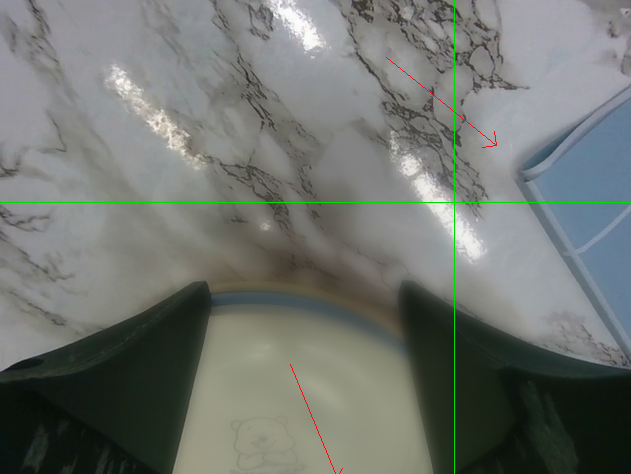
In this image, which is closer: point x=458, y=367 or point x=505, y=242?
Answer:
Point x=458, y=367.
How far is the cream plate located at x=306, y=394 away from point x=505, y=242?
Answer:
4.9 inches.
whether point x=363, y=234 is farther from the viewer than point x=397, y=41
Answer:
Yes.
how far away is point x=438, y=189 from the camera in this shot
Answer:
7.0 inches.
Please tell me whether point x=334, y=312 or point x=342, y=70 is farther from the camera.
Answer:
Point x=334, y=312.
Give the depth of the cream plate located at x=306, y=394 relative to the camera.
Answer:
7.8 inches.
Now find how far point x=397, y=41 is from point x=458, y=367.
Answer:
5.1 inches.
